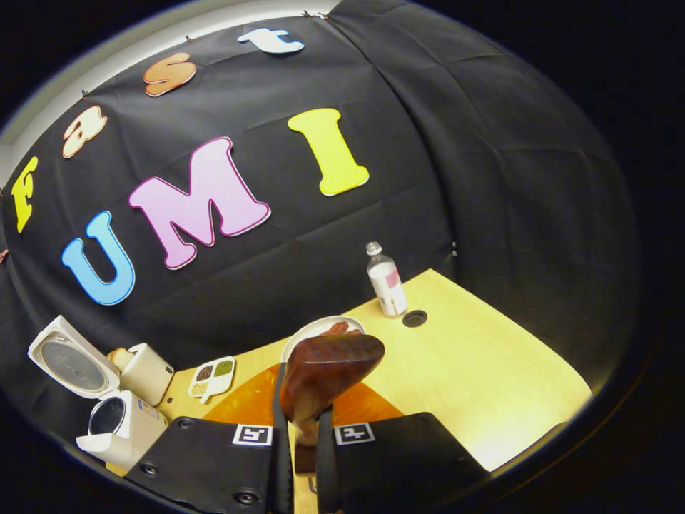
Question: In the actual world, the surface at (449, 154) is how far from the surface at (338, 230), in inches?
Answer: 19.9 inches

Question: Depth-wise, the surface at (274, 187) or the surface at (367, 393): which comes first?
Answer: The surface at (367, 393)

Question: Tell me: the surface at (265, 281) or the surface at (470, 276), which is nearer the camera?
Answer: The surface at (265, 281)

